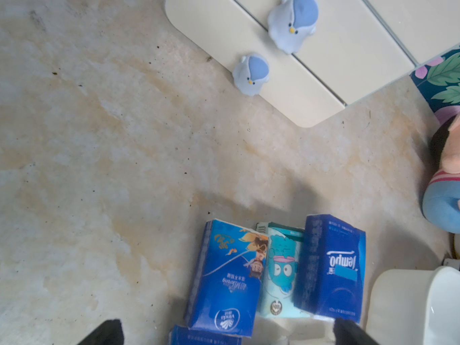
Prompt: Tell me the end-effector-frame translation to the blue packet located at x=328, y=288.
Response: 0.072 m right / 0.042 m down / 0.062 m forward.

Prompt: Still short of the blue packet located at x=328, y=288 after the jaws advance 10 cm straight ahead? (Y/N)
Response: N.

